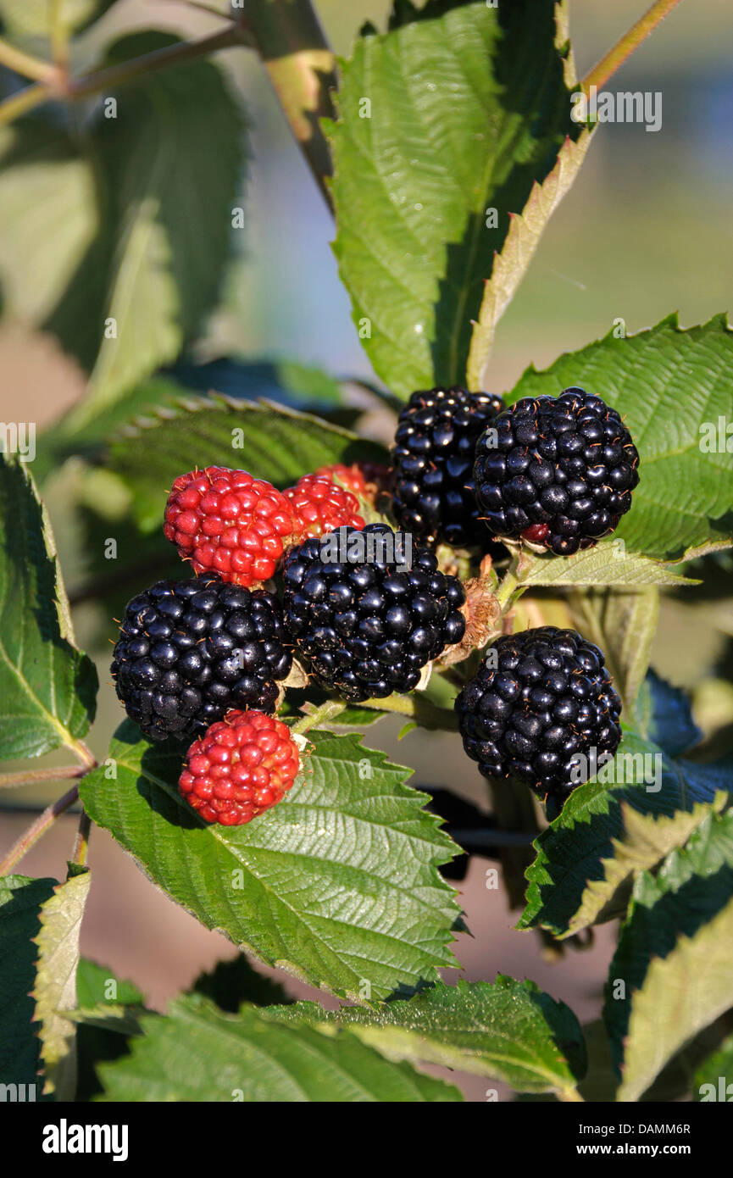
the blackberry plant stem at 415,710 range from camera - 18.4 cm
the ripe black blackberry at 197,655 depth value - 16.9 cm
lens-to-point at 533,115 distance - 20.0 cm
